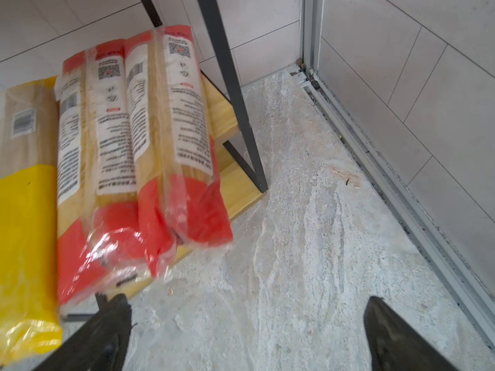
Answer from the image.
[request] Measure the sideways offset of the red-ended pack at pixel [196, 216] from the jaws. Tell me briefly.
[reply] Just about 38mm to the left.
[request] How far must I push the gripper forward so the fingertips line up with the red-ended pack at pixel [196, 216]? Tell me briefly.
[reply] Roughly 68mm.
